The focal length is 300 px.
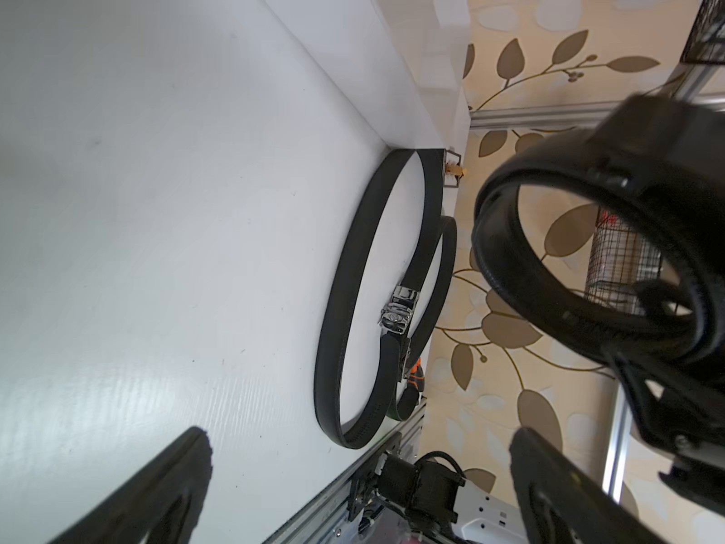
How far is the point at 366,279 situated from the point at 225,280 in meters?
0.219

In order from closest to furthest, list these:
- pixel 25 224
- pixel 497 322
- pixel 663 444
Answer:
1. pixel 25 224
2. pixel 663 444
3. pixel 497 322

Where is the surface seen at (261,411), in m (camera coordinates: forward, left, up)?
(0.272, 0.090, -0.117)

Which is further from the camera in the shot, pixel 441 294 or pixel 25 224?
pixel 441 294

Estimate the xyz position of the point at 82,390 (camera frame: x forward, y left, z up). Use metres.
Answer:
(0.155, 0.144, -0.057)

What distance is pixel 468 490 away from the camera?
47.7cm

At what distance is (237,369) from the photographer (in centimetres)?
24.1

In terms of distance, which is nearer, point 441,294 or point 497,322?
point 441,294

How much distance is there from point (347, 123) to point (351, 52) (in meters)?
0.080

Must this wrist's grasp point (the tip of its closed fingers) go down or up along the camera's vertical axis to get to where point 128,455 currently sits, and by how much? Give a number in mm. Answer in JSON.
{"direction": "down", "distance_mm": 52}

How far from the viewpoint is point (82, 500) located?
16.3 centimetres

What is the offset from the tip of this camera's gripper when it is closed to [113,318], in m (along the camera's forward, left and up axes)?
(0.067, 0.133, 0.027)

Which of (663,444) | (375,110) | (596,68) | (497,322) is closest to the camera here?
(663,444)

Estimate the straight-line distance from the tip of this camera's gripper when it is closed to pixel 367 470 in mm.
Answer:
469

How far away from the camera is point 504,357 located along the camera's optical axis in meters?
0.754

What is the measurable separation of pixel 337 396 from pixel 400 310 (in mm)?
178

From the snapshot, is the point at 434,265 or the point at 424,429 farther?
the point at 424,429

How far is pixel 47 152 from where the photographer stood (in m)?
0.131

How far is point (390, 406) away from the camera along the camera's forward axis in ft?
1.621

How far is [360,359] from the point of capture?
1.417ft

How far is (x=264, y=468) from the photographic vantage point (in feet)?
0.941

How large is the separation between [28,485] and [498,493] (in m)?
0.862

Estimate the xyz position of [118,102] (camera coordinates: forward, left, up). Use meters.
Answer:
(0.149, 0.121, 0.079)

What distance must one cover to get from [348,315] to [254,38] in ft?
0.766

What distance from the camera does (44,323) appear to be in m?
0.139

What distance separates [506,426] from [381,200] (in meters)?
0.664

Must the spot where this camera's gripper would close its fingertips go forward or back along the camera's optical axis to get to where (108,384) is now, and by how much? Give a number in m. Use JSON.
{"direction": "forward", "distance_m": 0.069}
